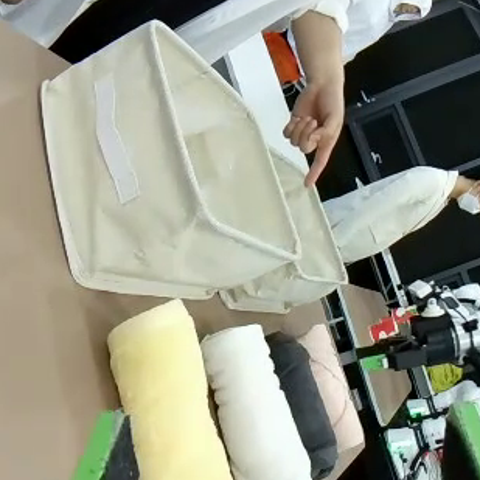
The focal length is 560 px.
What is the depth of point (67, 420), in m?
0.39
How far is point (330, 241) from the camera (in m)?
1.01
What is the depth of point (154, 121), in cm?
45.5
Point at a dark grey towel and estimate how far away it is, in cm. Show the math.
Location: (291, 361)
Edge pixels: (282, 334), (328, 474)
Size in the image = sqrt((328 - 282)^2 + (474 - 334)^2) = 147 px
Physical size ≈ 20.5 cm
Depth = focal length * physical size / size in the image = 560 * 20.5 / 147 = 78.1 cm
